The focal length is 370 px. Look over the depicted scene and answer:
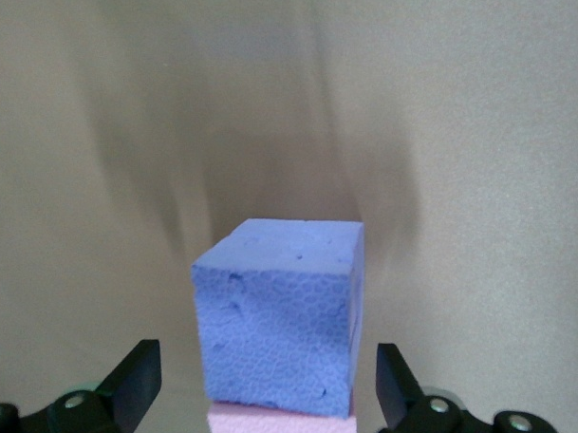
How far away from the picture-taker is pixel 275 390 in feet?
0.452

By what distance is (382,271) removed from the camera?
179 mm

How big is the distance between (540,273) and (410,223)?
6.0cm

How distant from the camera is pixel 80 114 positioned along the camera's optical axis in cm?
19.7

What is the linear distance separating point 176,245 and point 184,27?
11.1 centimetres

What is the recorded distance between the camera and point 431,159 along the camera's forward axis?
0.157 meters

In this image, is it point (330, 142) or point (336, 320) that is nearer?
point (336, 320)

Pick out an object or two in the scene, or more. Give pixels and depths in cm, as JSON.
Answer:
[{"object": "purple block", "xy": [281, 312], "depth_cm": 12.7}]

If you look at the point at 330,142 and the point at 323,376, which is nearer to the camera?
the point at 323,376

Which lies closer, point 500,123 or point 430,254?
point 500,123

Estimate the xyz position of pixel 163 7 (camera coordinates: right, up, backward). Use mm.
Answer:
(-57, 95, -167)

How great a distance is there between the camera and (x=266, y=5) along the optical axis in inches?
6.11

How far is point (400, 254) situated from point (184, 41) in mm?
141

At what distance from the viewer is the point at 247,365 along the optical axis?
0.137 metres

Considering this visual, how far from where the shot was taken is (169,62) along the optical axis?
17.4cm

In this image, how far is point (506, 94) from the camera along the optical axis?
5.59 inches

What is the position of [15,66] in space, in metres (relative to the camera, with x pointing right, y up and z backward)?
(-0.146, 0.080, -0.198)

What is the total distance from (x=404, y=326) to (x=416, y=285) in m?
0.024
